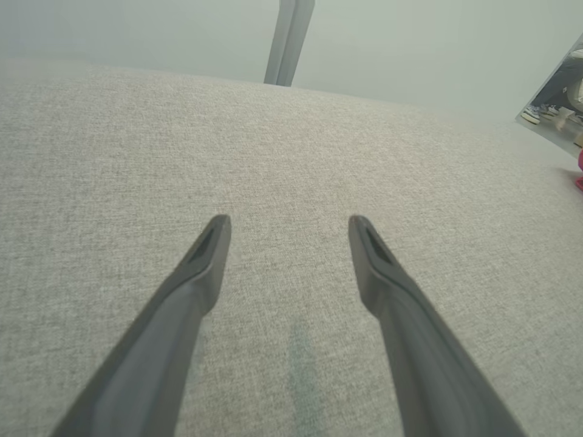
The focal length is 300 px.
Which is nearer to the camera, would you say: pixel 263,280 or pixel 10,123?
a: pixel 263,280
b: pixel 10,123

a

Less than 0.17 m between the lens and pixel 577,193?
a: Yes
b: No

b

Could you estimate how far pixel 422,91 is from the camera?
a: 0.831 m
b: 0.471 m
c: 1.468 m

a

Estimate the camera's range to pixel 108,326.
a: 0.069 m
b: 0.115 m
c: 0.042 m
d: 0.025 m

b

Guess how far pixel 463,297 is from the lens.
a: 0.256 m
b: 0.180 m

b

